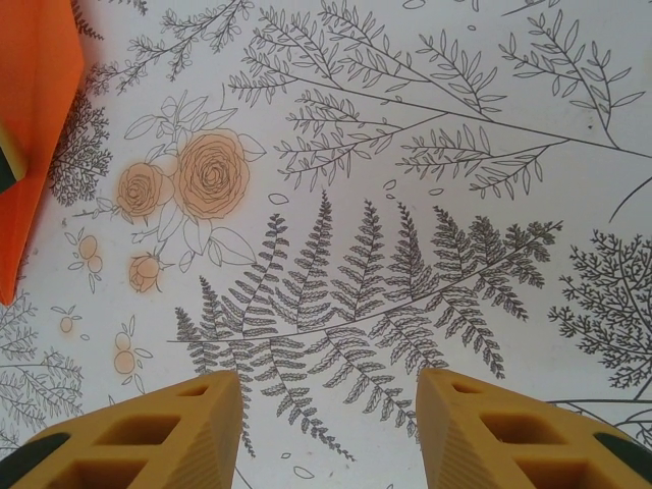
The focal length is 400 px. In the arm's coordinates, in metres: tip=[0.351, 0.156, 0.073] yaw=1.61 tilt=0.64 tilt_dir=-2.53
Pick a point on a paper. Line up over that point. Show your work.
Paper: pixel (36, 102)
Spot straight below the gripper: (388, 345)
Offset right in the image ≈ -0.183 m
Offset up in the image ≈ 0.117 m
Image right, in the arm's axes = (cos(yaw), sin(yaw)) = (cos(1.61), sin(1.61)) = (-0.039, 0.999)
Image up, in the arm's axes = (-sin(yaw), cos(yaw)) = (-0.999, -0.039)
Move = offset right × image right + offset up × image up = -0.183 × (-0.039, 0.999) + 0.117 × (-0.999, -0.039) = (-0.110, -0.187) m
Target = tip + move = (0.351, 0.156) + (-0.110, -0.187) = (0.241, -0.031) m
Length of the move = √((-0.110)² + (-0.187)²) = 0.217 m
Already lined up (within 0.02 m)? 0.217 ≥ 0.02, so no
